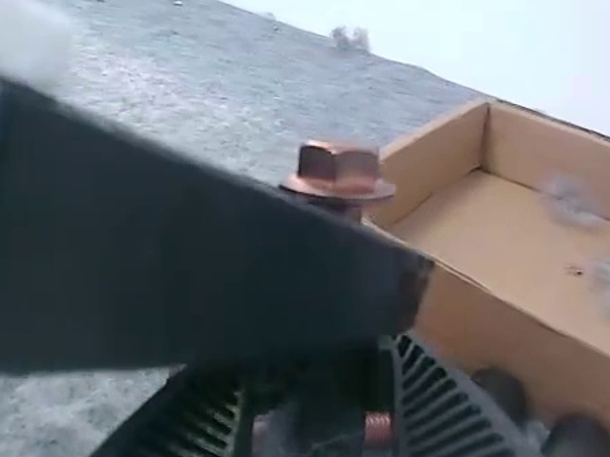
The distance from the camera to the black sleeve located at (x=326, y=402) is 116 mm.
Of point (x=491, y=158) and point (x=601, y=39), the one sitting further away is point (x=601, y=39).
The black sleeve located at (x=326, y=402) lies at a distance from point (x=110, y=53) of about 388 mm.
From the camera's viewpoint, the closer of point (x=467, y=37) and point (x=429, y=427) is point (x=429, y=427).
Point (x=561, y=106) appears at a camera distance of 443 mm.
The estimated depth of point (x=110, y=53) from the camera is 442 mm.
